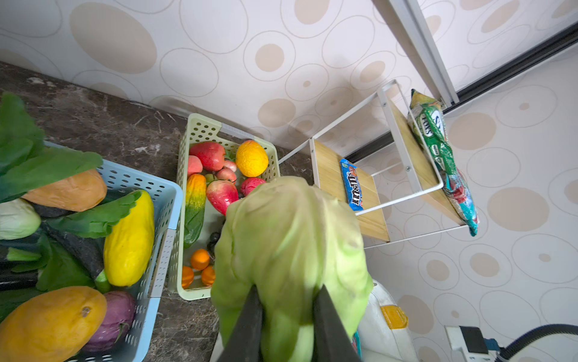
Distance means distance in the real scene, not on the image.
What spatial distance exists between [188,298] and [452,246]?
0.714 metres

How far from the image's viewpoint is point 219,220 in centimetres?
41.5

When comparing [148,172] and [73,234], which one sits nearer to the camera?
[73,234]

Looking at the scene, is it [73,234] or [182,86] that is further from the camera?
[182,86]

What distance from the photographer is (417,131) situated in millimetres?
396

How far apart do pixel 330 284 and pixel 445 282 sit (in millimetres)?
745

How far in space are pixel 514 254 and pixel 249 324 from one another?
29.66 inches

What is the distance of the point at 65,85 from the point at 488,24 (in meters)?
0.806

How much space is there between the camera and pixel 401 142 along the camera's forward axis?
32.2 centimetres

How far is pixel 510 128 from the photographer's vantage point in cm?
54.0

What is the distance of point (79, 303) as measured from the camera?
189mm

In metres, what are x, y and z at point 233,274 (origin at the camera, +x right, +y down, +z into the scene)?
(-0.023, 0.038, 0.088)

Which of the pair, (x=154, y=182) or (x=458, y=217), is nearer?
(x=154, y=182)

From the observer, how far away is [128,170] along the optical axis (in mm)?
273

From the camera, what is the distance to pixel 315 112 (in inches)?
22.56

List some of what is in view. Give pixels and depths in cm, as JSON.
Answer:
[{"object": "green cabbage", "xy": [290, 238], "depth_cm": 8.2}]

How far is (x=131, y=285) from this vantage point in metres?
0.274

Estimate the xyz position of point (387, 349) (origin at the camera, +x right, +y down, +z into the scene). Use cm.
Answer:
(18.8, 29.1, 37.4)
